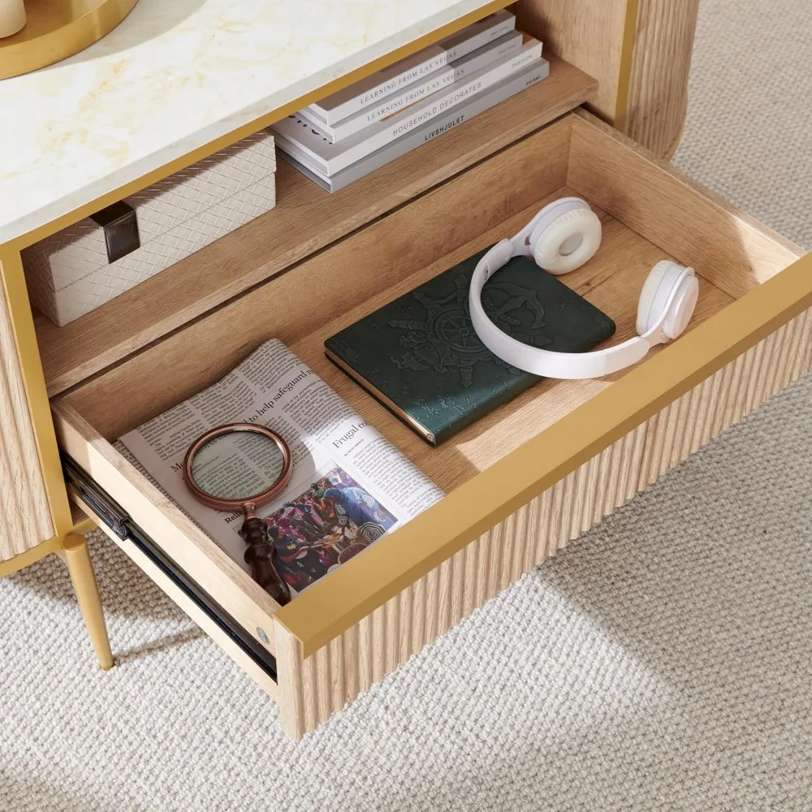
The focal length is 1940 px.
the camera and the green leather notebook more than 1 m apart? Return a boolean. true
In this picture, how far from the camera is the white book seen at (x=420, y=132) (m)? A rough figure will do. Close to 1.7 m.
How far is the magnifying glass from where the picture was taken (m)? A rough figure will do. Estimated at 1.5 m.
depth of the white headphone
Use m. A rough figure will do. I'd say 1.7 m.
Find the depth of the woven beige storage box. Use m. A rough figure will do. Somewhere near 1.5 m.
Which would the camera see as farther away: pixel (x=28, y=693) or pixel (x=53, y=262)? Pixel (x=28, y=693).
